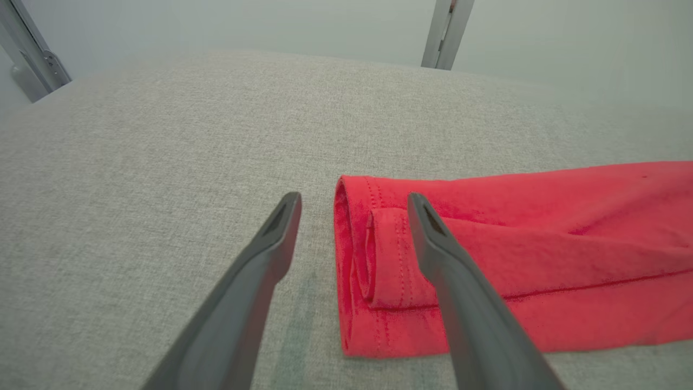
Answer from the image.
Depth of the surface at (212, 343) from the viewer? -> 5.4cm.
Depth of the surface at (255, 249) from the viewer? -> 7.6cm.
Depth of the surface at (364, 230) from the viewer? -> 13.7cm.
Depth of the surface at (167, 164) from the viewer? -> 18.2cm.
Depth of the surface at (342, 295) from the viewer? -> 12.5cm.
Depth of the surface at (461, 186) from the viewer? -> 16.7cm.
